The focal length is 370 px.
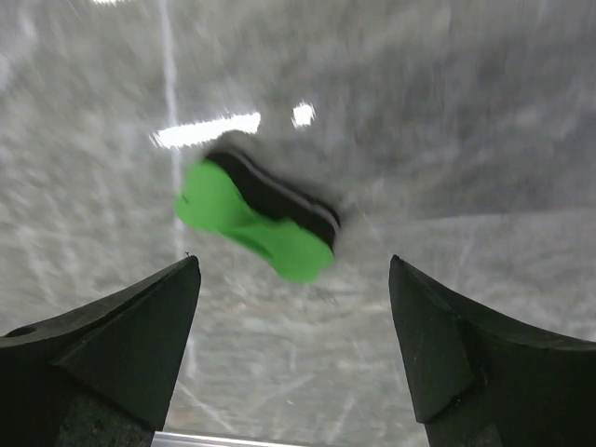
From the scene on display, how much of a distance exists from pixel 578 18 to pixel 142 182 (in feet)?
0.61

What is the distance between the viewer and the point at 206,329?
0.25 metres

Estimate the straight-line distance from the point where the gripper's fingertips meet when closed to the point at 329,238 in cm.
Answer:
2.4

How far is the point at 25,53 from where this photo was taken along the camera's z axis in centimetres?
15.1

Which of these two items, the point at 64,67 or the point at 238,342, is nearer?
the point at 64,67

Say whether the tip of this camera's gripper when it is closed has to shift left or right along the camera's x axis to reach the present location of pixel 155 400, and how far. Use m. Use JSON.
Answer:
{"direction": "left", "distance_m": 0.039}

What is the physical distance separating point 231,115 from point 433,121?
81 millimetres

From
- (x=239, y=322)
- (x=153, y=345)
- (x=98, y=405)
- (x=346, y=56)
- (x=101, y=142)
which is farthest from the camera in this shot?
(x=239, y=322)

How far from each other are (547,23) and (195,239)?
0.18 metres

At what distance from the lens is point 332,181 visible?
0.532 ft

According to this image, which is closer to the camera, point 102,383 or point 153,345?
point 102,383

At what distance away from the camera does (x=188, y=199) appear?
0.520ft

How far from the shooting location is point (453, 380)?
0.273ft

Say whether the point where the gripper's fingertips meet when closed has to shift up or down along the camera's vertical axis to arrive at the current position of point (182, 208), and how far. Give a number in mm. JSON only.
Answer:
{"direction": "up", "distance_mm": 25}

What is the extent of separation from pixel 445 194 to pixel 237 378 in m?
0.22

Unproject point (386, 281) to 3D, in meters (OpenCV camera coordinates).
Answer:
(0.043, 0.032, 0.194)

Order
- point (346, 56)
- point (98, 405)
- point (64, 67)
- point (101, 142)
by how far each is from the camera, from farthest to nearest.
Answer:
point (101, 142)
point (64, 67)
point (346, 56)
point (98, 405)

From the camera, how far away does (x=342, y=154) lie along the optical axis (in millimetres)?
153

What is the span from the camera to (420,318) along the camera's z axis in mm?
107

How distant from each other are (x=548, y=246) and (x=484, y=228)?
0.099 ft

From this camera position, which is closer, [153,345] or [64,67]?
[153,345]

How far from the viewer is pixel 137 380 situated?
0.10 metres

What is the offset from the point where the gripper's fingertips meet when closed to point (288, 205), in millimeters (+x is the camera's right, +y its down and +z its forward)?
(-2, -26, 17)

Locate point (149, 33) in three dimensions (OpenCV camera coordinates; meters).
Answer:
(-0.059, -0.071, 0.137)

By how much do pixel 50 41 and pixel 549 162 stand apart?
203 millimetres

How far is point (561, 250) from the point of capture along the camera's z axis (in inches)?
6.39

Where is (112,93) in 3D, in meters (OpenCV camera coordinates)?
(-0.083, -0.055, 0.155)
